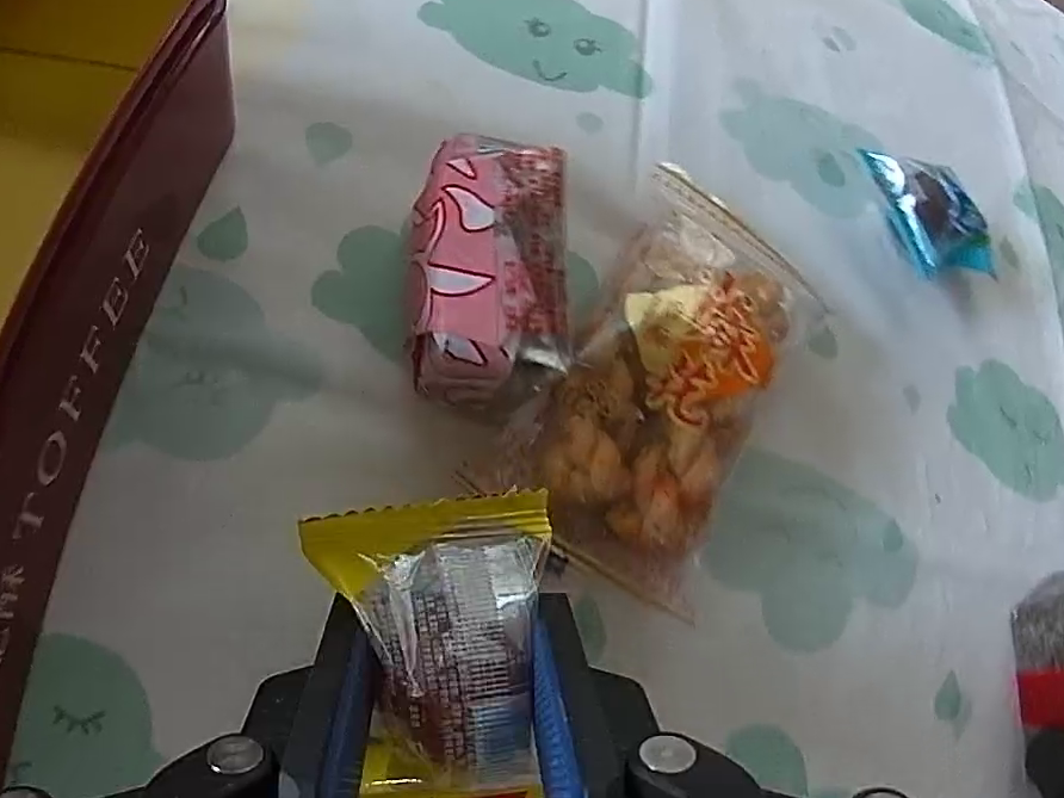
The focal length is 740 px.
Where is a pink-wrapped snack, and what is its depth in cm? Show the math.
Position in the image: (489, 263)
Opposite edges: (409, 273), (566, 266)
Size in the image = √((566 − 409)² + (273 − 266)²) = 157 px
True size ≈ 2.9 cm
Depth = focal length × true size / size in the image = 740 × 2.9 / 157 = 13.7 cm
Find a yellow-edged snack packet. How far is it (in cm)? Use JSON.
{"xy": [449, 645], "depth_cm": 10.5}
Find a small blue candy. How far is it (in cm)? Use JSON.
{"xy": [931, 210], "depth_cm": 17.6}
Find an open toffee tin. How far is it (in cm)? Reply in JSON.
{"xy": [66, 383], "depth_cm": 11.3}
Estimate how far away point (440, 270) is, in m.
0.129
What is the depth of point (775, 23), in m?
0.217
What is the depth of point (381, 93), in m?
0.174
